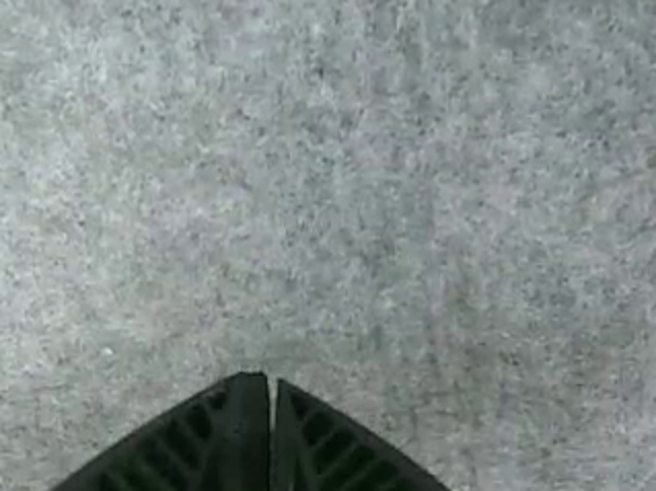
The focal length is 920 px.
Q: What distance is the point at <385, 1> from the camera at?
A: approximately 19.5 centimeters
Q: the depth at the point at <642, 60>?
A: approximately 19.7 centimeters
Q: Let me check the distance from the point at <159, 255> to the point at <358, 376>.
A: approximately 5.7 centimeters
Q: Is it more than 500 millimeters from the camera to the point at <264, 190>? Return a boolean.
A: false
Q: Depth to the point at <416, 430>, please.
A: approximately 23.5 centimeters
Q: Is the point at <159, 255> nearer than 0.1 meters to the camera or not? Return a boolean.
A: false
